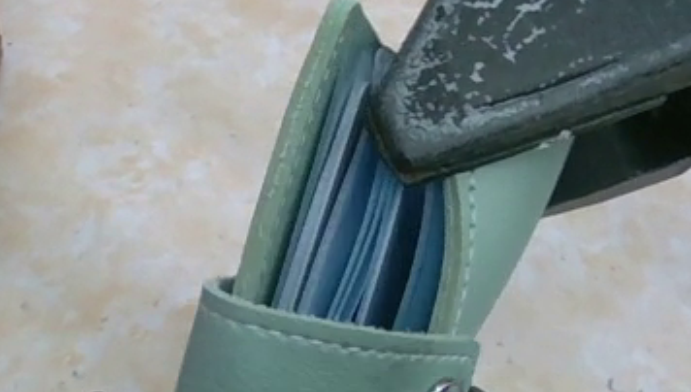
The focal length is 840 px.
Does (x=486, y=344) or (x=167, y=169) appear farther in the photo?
(x=167, y=169)

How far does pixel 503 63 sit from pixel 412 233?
2.7 cm

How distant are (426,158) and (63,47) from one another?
1.223ft

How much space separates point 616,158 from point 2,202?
26.6 centimetres

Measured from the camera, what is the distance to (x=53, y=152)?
38.6 cm

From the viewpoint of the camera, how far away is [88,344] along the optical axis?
314 millimetres

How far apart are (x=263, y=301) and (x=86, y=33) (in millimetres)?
373

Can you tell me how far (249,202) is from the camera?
0.39m

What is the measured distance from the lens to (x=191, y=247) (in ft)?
1.19

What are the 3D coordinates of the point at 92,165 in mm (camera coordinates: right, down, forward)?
(-118, -14, 386)

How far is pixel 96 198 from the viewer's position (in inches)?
14.62

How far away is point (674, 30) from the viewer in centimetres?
12.4

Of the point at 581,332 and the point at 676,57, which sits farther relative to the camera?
the point at 581,332

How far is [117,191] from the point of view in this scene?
377 millimetres

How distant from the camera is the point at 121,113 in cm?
41.7

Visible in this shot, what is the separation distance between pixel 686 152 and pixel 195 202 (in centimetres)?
23.9

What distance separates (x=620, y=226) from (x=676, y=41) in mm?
332

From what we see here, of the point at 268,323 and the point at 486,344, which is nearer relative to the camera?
the point at 268,323

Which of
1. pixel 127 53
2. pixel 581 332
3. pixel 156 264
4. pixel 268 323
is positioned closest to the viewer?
pixel 268 323

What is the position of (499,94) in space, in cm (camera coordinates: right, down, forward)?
(2.1, -1.4, 12.1)

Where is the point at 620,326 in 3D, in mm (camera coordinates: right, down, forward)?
(124, 60, 385)

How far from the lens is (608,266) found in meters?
0.41

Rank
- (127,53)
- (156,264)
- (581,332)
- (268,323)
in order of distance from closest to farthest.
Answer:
(268,323), (156,264), (581,332), (127,53)
